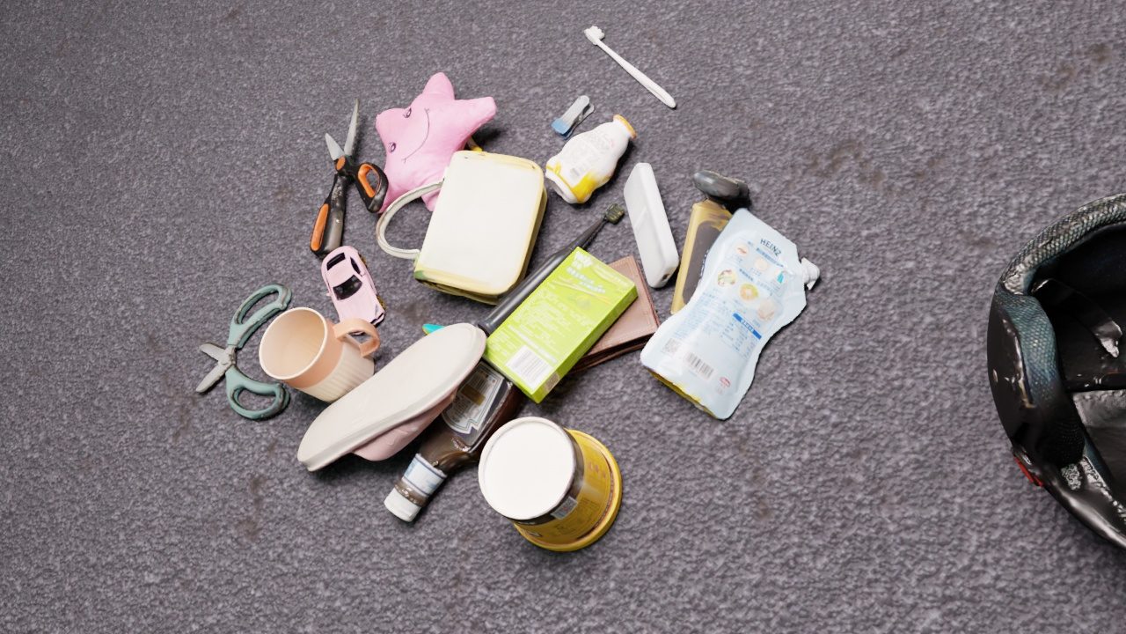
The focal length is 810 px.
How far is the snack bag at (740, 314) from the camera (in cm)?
79.5
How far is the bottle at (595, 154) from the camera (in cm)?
91.9
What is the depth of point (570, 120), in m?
0.968
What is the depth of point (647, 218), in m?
0.858
